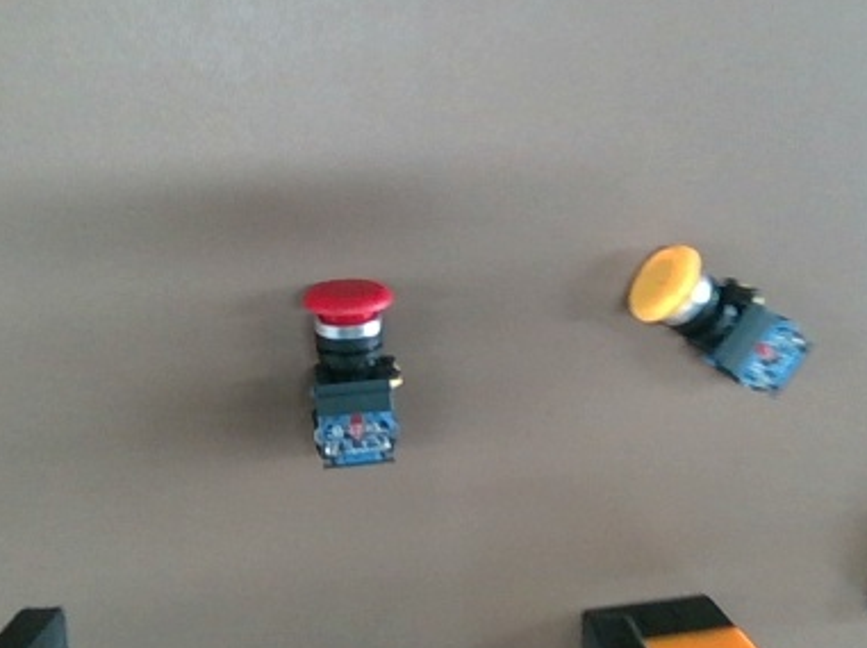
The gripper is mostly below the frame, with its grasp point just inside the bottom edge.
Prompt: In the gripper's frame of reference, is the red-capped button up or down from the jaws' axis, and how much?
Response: Estimate: 0.042 m up.

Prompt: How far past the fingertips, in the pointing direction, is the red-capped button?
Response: Estimated 0.218 m.

